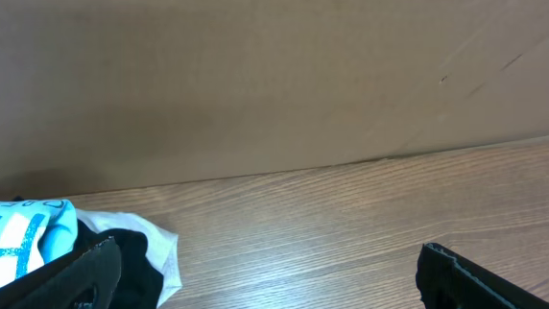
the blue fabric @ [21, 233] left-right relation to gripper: left
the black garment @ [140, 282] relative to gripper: left 14.0 centimeters, down 21.0 centimeters, forward 16.3 centimeters
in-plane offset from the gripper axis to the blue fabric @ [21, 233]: left 18.8 centimeters, down 9.2 centimeters
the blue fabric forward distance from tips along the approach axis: 10.9 centimeters
